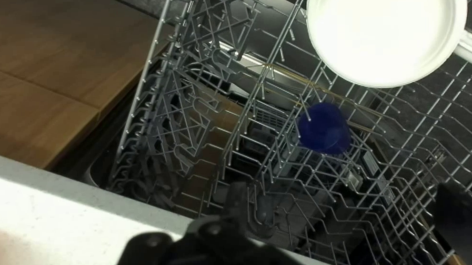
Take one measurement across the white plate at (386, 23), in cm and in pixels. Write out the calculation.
True size ~ 17.5 cm
Edge pixels: (309, 33), (462, 33)
Apparent size = 462 - 309 = 153 px
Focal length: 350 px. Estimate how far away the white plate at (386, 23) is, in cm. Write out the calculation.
Distance from the camera = focal length * true size / apparent size = 350 * 17.5 / 153 = 40.0 cm
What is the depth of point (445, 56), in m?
0.403
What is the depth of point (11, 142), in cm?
36.3
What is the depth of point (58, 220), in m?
0.326
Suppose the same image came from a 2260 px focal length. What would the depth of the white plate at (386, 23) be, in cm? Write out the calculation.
Distance from the camera = focal length * true size / apparent size = 2260 * 17.5 / 153 = 258.5 cm
